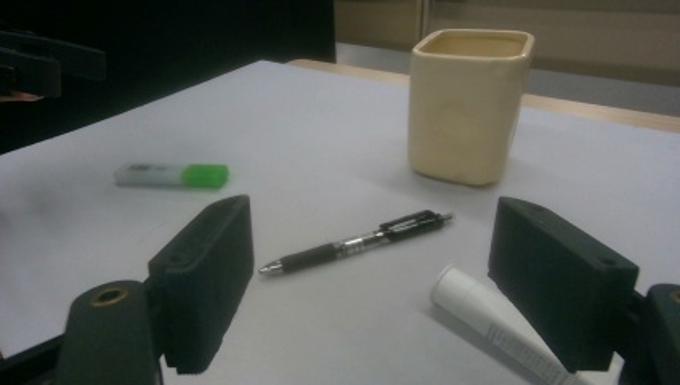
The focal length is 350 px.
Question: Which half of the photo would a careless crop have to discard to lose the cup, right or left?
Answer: right

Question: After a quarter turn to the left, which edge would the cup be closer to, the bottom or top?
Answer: top

